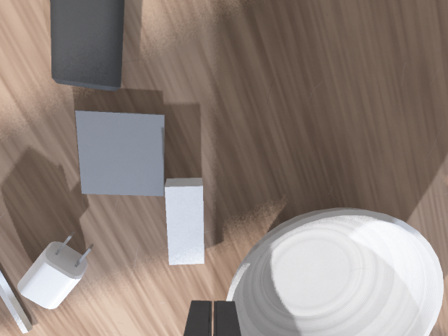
Input: Which would be closer to the fingertips, the block at (185, 220) or the bowl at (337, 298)?
Output: The block
Input: Determine whether the driver bit is within 30 cm of the end-effector fingertips. True or false?
Output: True
Input: How far is it from the fingertips to the tile at (121, 153), in cm? A rough figure will do.
Output: About 10 cm
Input: Is the charger at (53, 274) right of the gripper or left of it?
Output: Left
